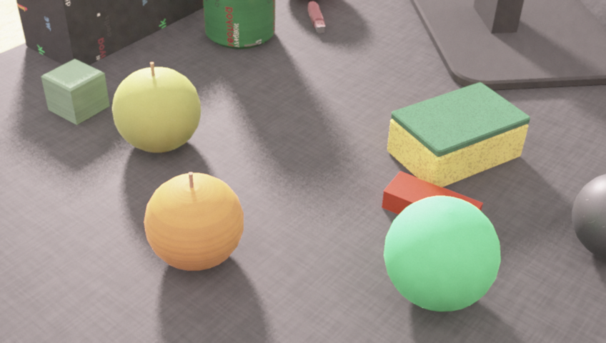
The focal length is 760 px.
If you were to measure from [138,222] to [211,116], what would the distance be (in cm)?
13.1

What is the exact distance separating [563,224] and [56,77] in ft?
1.270

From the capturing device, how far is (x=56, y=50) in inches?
25.70

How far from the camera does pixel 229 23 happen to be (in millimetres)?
668

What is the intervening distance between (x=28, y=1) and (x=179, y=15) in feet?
0.464

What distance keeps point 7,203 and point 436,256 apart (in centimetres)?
29.5

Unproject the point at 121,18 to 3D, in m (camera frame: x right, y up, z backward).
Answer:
(-0.160, 0.135, -0.669)

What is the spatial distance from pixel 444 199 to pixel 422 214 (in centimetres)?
1.9

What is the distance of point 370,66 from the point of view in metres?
0.672

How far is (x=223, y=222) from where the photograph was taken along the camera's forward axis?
0.444 meters

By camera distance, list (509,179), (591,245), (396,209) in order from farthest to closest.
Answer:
(509,179), (396,209), (591,245)

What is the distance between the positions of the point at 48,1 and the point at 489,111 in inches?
14.40

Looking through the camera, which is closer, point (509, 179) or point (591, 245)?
point (591, 245)

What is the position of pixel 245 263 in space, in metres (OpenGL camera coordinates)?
(-0.036, -0.058, -0.478)

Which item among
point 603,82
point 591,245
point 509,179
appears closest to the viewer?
point 591,245

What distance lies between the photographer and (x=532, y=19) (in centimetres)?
72.9

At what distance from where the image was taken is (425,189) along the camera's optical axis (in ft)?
1.693

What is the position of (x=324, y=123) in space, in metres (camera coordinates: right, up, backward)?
(0.017, 0.038, -0.601)

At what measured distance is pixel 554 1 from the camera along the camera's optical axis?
29.95 inches

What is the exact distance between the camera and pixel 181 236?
0.437 meters

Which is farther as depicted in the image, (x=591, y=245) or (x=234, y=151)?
(x=234, y=151)

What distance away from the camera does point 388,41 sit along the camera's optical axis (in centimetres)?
70.8

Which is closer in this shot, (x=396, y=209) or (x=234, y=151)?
(x=396, y=209)
